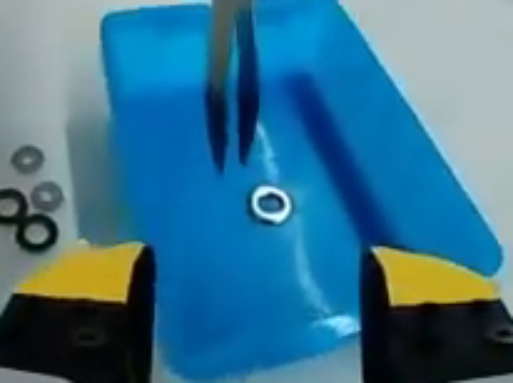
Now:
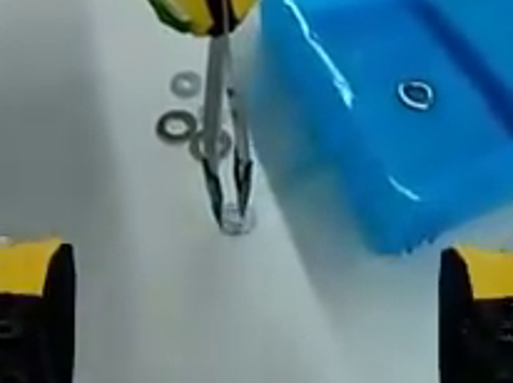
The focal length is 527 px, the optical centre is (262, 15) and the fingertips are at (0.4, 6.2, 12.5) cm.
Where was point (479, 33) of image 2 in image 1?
[357, 137]
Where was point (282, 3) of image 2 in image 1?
[120, 90]
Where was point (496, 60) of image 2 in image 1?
[371, 172]
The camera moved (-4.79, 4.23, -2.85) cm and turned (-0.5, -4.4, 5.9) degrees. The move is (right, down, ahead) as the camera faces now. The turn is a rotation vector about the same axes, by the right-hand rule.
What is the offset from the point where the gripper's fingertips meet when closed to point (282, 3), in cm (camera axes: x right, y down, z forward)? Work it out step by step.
Match in image 1: (120, 90)
Lens distortion: small
Without the rotation = (120, 90) rotated by (0.5, 4.4, -5.9) degrees = (171, 96)
Shift in x = 171 - 282 = -111 px
Pixels from centre = 171 - 262 = -91 px
Depth = (focal length * move right - pixels from centre * move ahead) / shift = (527 * (-4.79) - (-91) * (-2.85)) / (-111) = (-2524.33 - 259.35) / (-111) = -2783.68 / (-111) = 25.1 cm
Right of the camera = (x - centre x) * depth / focal length = (282 - 262) * 25.1 / 527 = 1.0 cm
Down from the camera = (y - centre y) * depth / focal length = (3 - 15) * 25.1 / 527 = -0.6 cm
Offset = (right, down, depth) - fingertips = (1.0, -0.6, 25.1) - (0.4, 6.2, 12.5) = (0.6, -6.8, 12.6) cm
Between the fingers? no
